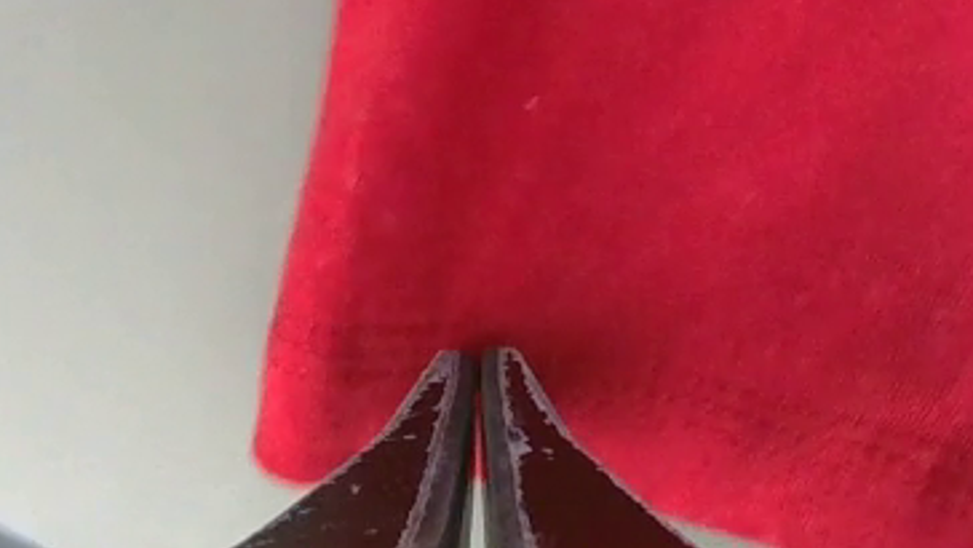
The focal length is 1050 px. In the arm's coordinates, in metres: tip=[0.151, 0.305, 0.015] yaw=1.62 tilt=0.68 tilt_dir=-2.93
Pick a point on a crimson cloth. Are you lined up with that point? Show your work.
Crimson cloth: pixel (843, 62)
Going straight down, the gripper lands at: (478, 367)
Offset right in the image ≈ 0.048 m
Offset up in the image ≈ 0.045 m
Image right, in the arm's axes = (cos(yaw), sin(yaw)) = (cos(1.62), sin(1.62)) = (-0.049, 0.999)
Image up, in the arm's axes = (-sin(yaw), cos(yaw)) = (-0.999, -0.049)
Move = offset right × image right + offset up × image up = 0.048 × (-0.049, 0.999) + 0.045 × (-0.999, -0.049) = (-0.047, 0.046) m
Goal = tip + move = (0.151, 0.305) + (-0.047, 0.046) = (0.104, 0.351) m
Distance to move = √((-0.047)² + 0.046²) = 0.066 m
Lined up (within 0.02 m)? 0.066 ≥ 0.02, so no
